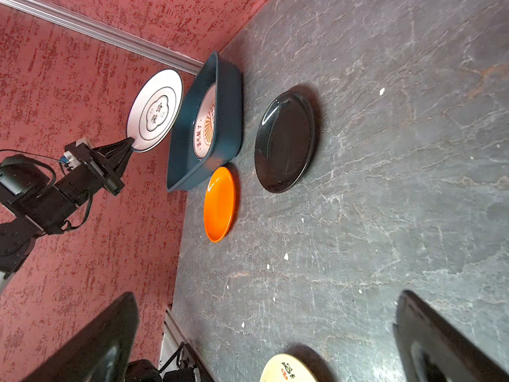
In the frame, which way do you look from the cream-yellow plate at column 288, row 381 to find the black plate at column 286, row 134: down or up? up
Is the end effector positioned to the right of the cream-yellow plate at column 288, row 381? No.
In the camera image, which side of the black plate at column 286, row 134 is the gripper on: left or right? left
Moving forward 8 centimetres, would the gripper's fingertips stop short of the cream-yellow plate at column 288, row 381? Yes.
